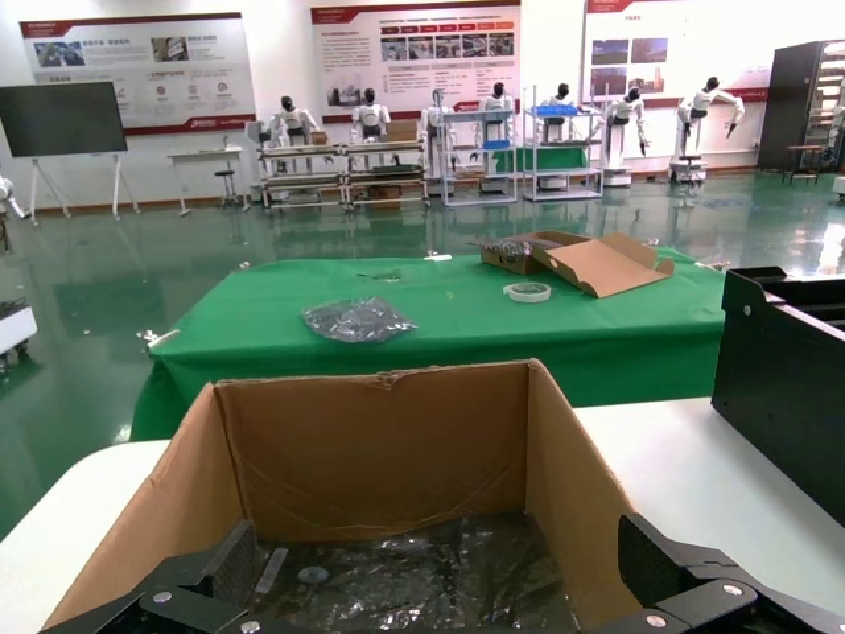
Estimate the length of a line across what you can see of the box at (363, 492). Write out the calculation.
Real span: about 24.5 cm
Endpoints: (138, 490), (625, 496)
Apparent span = sqrt((625 - 138)^2 + (496 - 490)^2) = 487 px
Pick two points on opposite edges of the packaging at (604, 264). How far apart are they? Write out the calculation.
Real span: about 41.8 cm
Endpoints: (490, 263), (673, 266)
Apparent span = sqrt((673 - 490)^2 + (266 - 263)^2) = 183 px
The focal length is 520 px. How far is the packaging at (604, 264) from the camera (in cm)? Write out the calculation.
Distance = focal length * real span / apparent span = 520 * 41.8 / 183 = 118.8 cm
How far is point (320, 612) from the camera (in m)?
0.35
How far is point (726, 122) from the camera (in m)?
6.92
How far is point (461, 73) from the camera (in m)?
6.87
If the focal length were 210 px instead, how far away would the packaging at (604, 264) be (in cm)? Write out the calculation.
Distance = focal length * real span / apparent span = 210 * 41.8 / 183 = 48.0 cm
